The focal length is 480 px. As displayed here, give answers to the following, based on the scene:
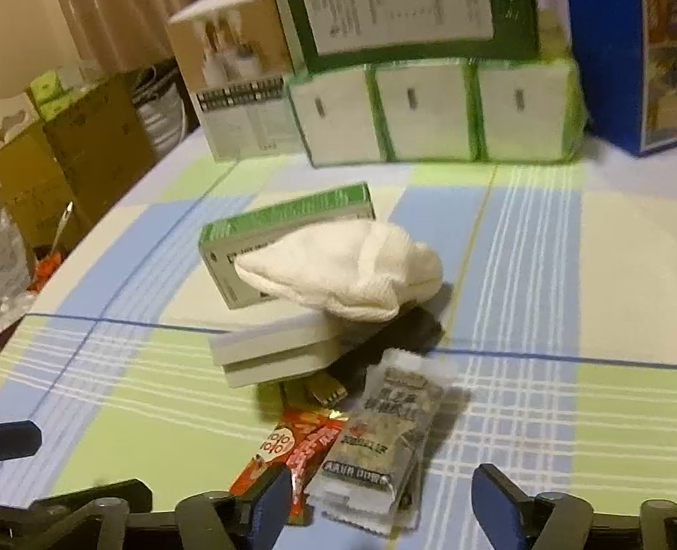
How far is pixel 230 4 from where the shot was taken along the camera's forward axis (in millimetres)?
424

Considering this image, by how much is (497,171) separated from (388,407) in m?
0.261

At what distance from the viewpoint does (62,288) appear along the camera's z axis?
0.448 metres

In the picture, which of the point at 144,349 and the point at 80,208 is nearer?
the point at 144,349

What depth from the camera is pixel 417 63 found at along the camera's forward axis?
37.9 centimetres

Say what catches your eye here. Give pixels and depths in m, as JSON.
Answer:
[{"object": "grey sachet", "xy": [382, 447], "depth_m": 0.203}]

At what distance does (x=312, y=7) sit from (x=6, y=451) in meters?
0.386

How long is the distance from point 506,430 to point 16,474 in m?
0.322

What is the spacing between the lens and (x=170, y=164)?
0.603 metres

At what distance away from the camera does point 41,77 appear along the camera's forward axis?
1.160m

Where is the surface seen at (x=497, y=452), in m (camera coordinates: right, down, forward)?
(0.074, 0.081, 0.210)

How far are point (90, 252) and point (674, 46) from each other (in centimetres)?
59.6

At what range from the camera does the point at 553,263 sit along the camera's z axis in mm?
298

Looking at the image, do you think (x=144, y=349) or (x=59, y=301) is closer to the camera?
(x=144, y=349)

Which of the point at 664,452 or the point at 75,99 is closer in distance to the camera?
the point at 664,452

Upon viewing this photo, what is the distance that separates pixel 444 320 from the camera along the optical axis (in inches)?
11.21

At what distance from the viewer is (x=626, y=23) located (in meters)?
0.315

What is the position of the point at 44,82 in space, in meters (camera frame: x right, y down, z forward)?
(-0.847, -0.588, 1.167)
